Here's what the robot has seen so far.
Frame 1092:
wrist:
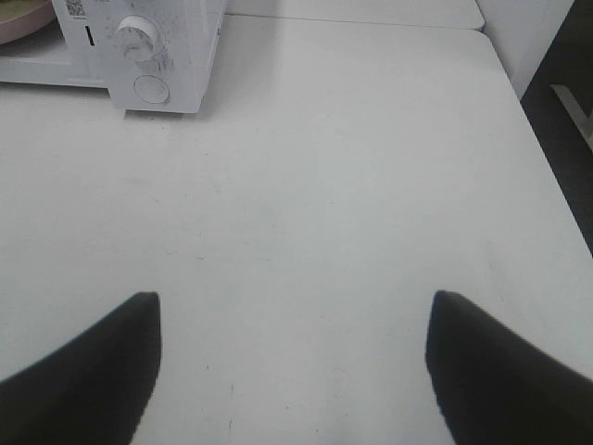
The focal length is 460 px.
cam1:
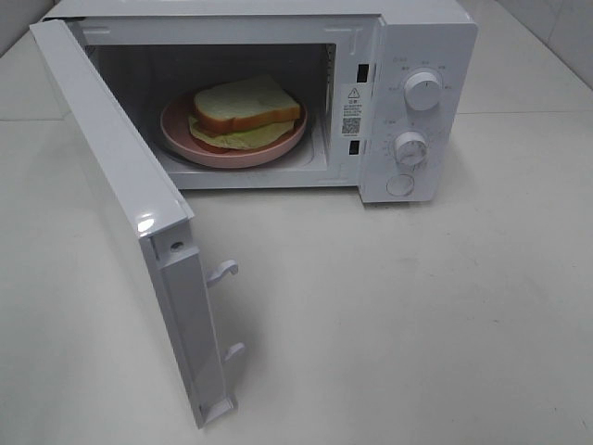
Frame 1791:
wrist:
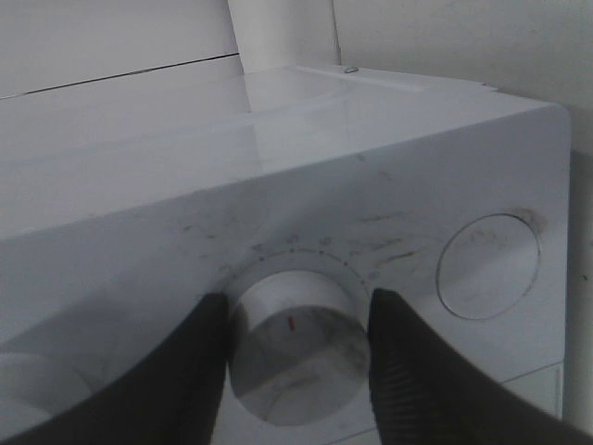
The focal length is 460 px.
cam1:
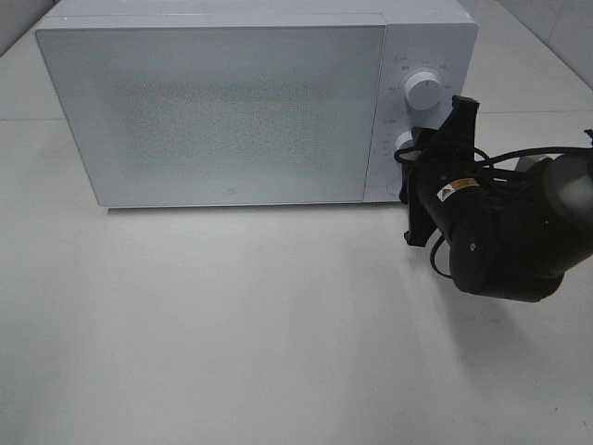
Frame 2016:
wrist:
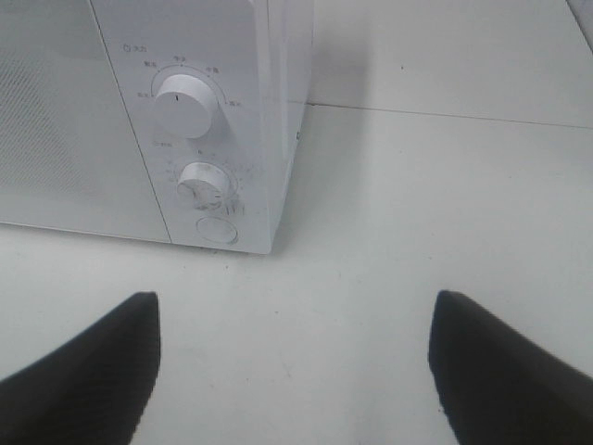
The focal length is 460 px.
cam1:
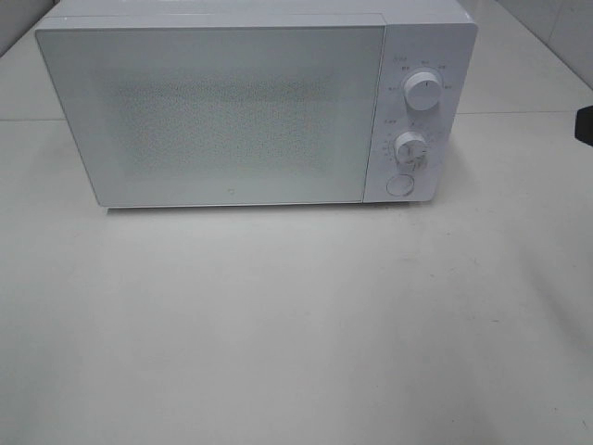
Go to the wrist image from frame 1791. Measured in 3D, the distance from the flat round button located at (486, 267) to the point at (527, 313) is 27 mm.
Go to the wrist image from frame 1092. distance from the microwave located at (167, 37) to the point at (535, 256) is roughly 395 mm
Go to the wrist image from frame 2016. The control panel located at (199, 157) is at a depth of 338 mm.
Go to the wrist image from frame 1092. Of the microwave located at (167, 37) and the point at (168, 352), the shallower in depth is the point at (168, 352).
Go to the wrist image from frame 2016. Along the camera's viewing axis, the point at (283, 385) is 362 mm out.
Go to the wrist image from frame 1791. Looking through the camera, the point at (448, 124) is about 137 mm away.
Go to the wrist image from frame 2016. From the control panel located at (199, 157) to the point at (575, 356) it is 337 mm.
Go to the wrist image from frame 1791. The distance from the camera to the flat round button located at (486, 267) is 147 mm.
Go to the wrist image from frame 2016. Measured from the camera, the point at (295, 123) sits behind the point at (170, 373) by 125 mm.
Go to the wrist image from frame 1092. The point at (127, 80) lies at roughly 476 mm from the camera.
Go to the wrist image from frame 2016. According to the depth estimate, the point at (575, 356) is 378 mm from the camera.
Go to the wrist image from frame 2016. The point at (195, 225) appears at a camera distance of 403 mm.
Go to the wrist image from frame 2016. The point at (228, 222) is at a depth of 393 mm.
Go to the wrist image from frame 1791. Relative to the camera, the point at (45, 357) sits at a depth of 118 mm.
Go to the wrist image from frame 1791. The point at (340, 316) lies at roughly 114 mm from the camera.
